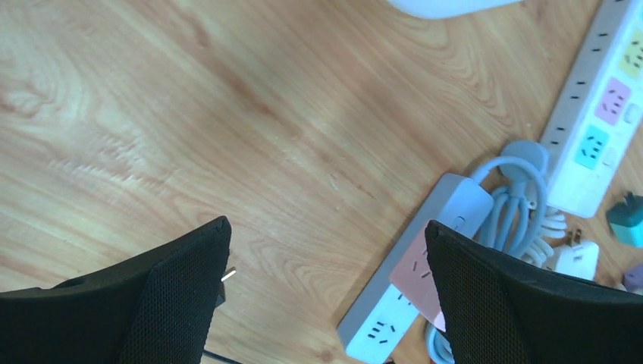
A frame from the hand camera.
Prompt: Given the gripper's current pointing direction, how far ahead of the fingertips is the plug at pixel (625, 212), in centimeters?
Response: 13.2 cm

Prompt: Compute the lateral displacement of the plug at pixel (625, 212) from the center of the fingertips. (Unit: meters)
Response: right: 0.330 m

